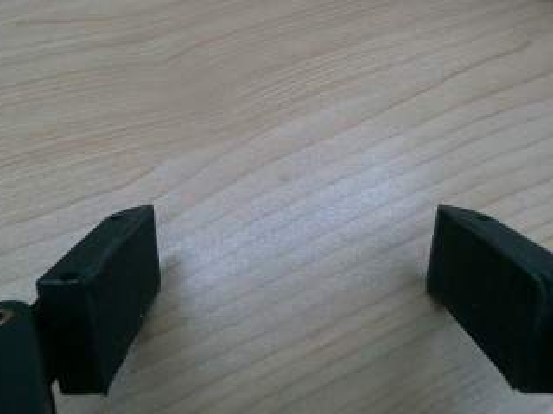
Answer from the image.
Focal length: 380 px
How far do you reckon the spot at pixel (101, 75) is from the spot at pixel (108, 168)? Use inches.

about 1.8 inches

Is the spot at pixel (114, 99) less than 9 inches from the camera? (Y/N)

Y

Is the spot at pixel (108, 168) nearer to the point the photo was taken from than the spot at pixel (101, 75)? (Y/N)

Y

